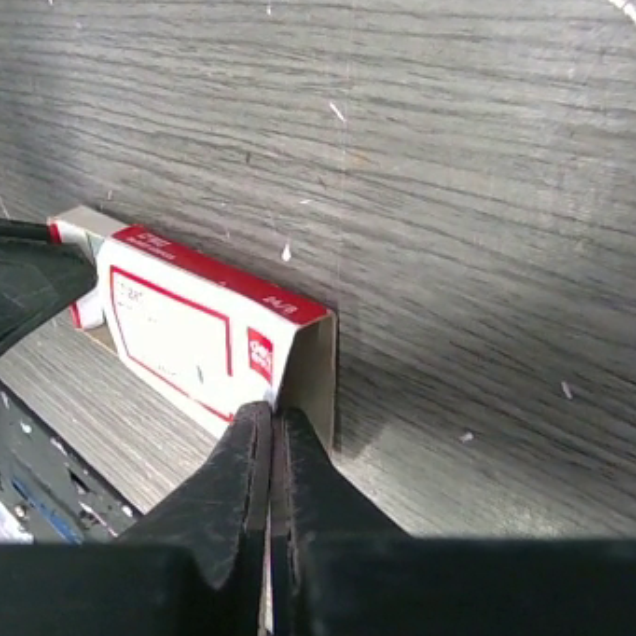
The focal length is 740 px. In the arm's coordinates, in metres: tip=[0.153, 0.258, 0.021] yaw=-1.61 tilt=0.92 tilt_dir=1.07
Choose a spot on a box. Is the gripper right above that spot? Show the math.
Box: at (221, 338)
Going straight down, the gripper lands at: (314, 399)
Offset right in the picture ≈ -0.015 m
Offset up in the picture ≈ 0.013 m
Picture right, in the arm's axes = (cos(yaw), sin(yaw)) = (cos(-1.61), sin(-1.61)) = (-0.039, -0.999)
Picture up, in the arm's axes = (-sin(yaw), cos(yaw)) = (0.999, -0.039)
Move = offset right × picture right + offset up × picture up = -0.015 × (-0.039, -0.999) + 0.013 × (0.999, -0.039) = (0.014, 0.014) m
New position = tip + move = (0.153, 0.258) + (0.014, 0.014) = (0.167, 0.272) m
Distance to move = √(0.014² + 0.014²) = 0.01980 m
Lined up (within 0.02 m)? 0.01980 < 0.02, so yes
